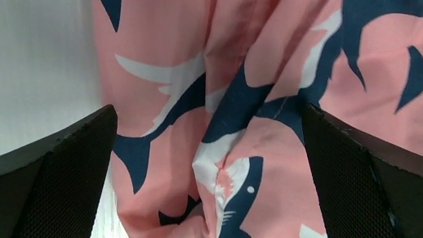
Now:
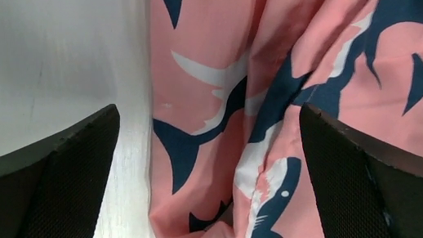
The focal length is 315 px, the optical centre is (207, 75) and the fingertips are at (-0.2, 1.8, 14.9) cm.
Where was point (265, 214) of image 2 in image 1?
[233, 210]
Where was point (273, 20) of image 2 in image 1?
[225, 18]
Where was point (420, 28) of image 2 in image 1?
[410, 20]
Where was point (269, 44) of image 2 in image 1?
[223, 42]
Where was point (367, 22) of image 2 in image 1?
[337, 21]
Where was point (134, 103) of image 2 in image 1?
[78, 96]
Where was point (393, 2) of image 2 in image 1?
out of view
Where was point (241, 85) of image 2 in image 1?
[200, 82]
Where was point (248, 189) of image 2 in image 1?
[210, 183]
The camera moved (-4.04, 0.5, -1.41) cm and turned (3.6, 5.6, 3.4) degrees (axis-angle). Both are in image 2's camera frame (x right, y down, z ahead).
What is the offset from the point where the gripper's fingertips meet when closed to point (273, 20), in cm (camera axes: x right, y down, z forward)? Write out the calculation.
Match in image 1: (225, 18)
Lens distortion: small
With the camera's turn undone = (225, 18) rotated by (-3.6, -5.6, -3.4) degrees = (191, 38)
Shift in x = 191 - 273 = -82 px
Pixels from centre = 191 - 207 = -16 px
Depth = (focal length * move right - pixels from centre * move ahead) / shift = (315 * (-4.04) - (-16) * (-1.41)) / (-82) = (-1272.6 - 22.56) / (-82) = -1295.16 / (-82) = 15.8 cm
Right of the camera = (x - centre x) * depth / focal length = (273 - 207) * 15.8 / 315 = 3.3 cm
Down from the camera = (y - centre y) * depth / focal length = (20 - 75) * 15.8 / 315 = -2.8 cm
Offset = (right, down, depth) - fingertips = (3.3, -2.8, 15.8) - (-0.2, 1.8, 14.9) = (3.5, -4.6, 0.9) cm
If I closed now, would that point be between the fingertips? no
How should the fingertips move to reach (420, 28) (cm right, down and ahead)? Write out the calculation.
Match in image 1: (410, 20)
Lens distortion: small
With the camera's turn undone = (410, 20) rotated by (-3.6, -5.6, -3.4) degrees = (364, 32)
Shift in x = 364 - 420 = -56 px
Pixels from centre = 364 - 207 = 157 px
Depth = (focal length * move right - pixels from centre * move ahead) / shift = (315 * (-4.04) - 157 * (-1.41)) / (-56) = (-1272.6 - (-221.37)) / (-56) = -1051.23 / (-56) = 18.8 cm
Right of the camera ≈ 13.0 cm
Down from the camera ≈ -2.9 cm
Offset = (right, down, depth) - fingertips = (13.0, -2.9, 18.8) - (-0.2, 1.8, 14.9) = (13.2, -4.7, 3.9) cm
If I closed now, would that point be between the fingertips? no
